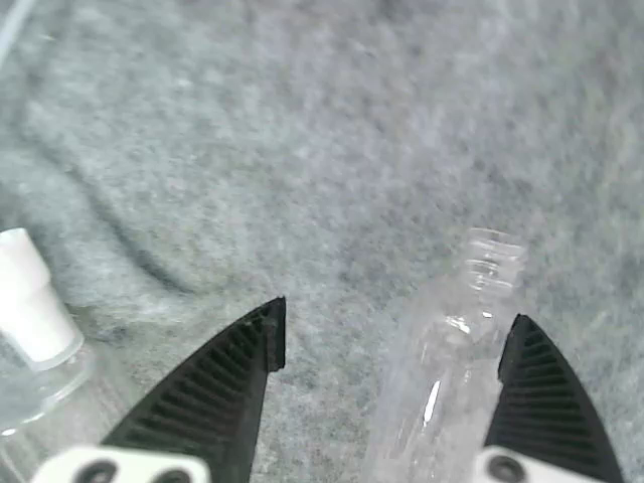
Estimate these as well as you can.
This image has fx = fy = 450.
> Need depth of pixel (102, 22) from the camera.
5 inches
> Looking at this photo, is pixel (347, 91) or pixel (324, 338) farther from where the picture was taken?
Pixel (324, 338)
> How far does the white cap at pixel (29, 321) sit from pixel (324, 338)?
4 inches
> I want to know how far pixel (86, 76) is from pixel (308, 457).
6 inches
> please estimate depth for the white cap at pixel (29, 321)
6 inches
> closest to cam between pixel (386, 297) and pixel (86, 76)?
Pixel (86, 76)
